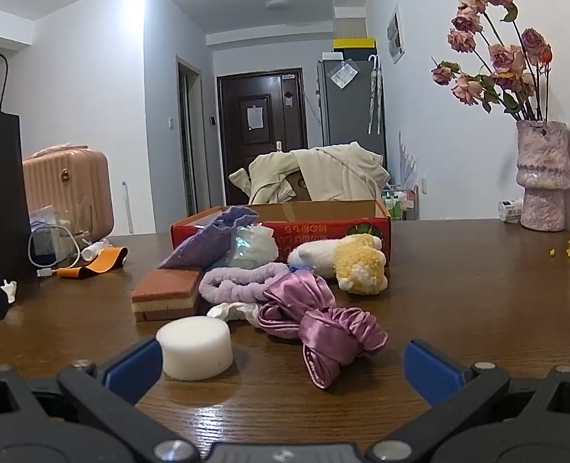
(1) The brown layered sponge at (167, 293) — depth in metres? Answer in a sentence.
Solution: The depth is 0.374 metres.
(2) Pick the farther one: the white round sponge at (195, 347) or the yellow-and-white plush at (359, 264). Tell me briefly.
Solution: Looks like the yellow-and-white plush.
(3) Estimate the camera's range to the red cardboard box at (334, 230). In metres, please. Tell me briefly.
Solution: Roughly 0.508 metres.
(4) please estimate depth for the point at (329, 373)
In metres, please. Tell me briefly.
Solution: Close to 0.236 metres.
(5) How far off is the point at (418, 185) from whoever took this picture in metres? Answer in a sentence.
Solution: Its depth is about 2.119 metres.
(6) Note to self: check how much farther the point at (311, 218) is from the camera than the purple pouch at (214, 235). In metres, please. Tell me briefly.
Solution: Approximately 0.315 metres.
